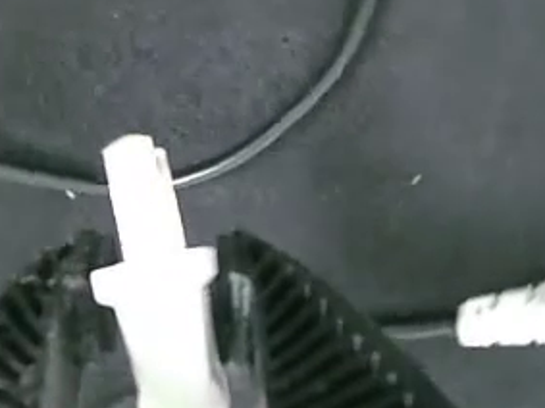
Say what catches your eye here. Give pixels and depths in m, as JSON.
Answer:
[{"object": "white plug", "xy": [166, 357], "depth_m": 0.122}]

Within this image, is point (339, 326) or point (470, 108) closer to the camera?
point (339, 326)

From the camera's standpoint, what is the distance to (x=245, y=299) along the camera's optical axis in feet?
0.394

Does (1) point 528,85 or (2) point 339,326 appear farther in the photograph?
(1) point 528,85

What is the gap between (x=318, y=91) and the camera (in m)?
0.166

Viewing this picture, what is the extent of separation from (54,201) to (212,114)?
0.140ft

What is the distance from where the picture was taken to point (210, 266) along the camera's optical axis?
123 mm

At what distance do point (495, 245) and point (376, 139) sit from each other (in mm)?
36

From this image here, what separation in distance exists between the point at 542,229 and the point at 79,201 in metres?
0.096

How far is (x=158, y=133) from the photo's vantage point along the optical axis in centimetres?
17.4

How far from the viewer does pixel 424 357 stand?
0.671 ft

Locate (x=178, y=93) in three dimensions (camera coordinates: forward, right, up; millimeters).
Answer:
(169, -18, 22)

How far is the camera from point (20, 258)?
0.646 ft

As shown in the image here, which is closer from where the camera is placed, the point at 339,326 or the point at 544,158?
the point at 339,326

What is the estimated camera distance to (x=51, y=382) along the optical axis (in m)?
0.100

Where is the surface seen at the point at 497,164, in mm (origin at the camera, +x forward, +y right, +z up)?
(173, 43, 8)

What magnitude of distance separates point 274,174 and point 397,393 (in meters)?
0.085

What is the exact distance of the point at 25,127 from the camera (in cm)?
17.6
